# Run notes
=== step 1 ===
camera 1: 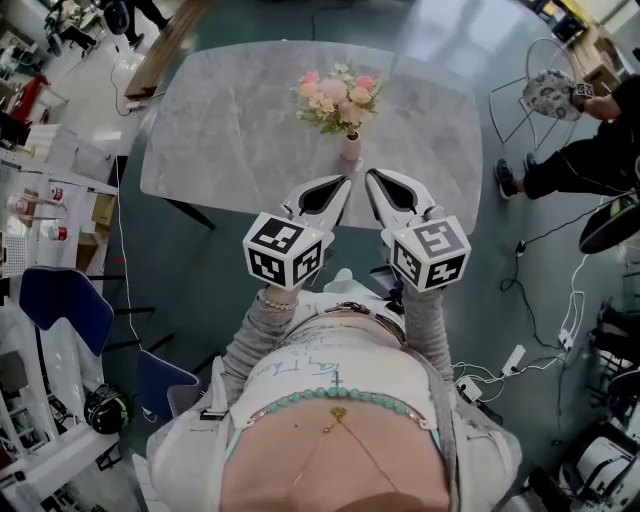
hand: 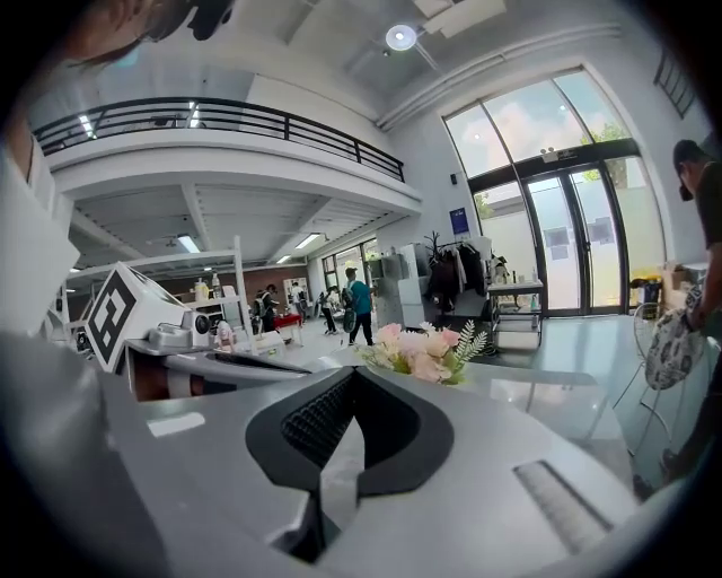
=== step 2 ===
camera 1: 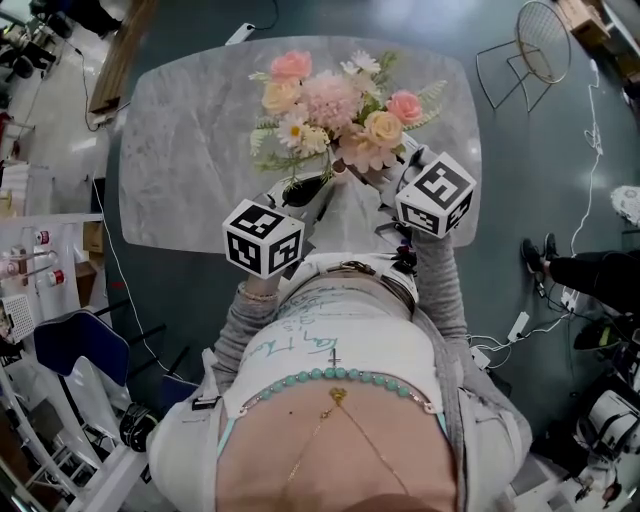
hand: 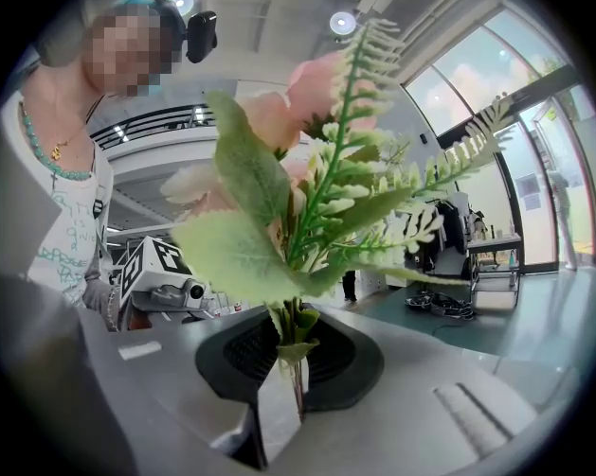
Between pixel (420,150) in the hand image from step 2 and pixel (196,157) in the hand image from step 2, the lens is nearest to pixel (196,157) in the hand image from step 2.
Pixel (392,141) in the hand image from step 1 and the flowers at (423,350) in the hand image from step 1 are four hundred ninety-three centimetres apart.
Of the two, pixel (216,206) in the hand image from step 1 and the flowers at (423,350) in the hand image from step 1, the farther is pixel (216,206) in the hand image from step 1.
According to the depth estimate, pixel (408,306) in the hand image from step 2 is one hundred sixty-three centimetres from the camera.
